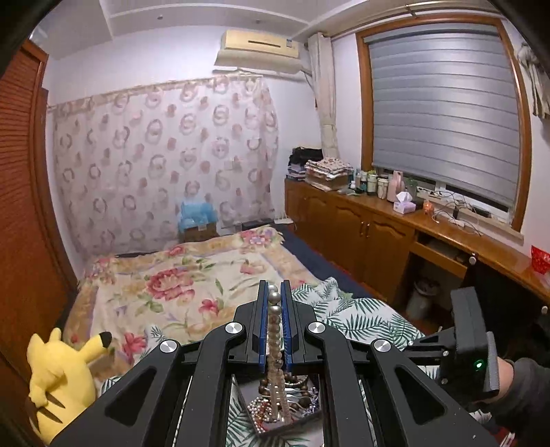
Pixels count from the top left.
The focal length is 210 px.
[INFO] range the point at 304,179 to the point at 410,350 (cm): 201.6
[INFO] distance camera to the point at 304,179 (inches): 81.8
